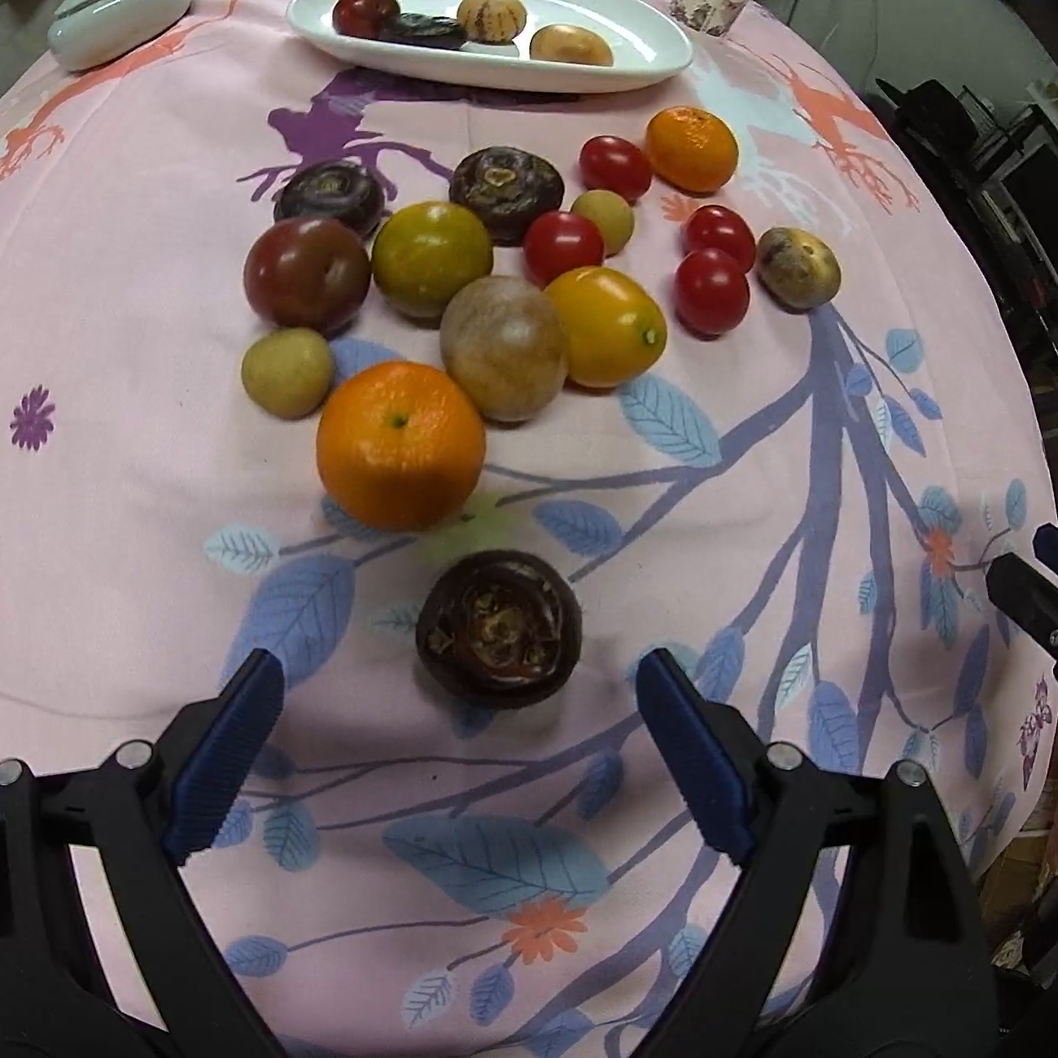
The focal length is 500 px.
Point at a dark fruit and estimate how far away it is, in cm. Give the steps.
Location: (497, 633)
Edges: (416, 630), (580, 630)
Size in pixels = 580 − 416 = 164 px
True size ≈ 4.2 cm
Depth = focal length × true size ÷ size in pixels = 500 × 4.2 ÷ 164 = 12.8 cm
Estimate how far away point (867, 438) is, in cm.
16.6
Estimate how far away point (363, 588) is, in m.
0.139
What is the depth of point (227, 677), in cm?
13.0
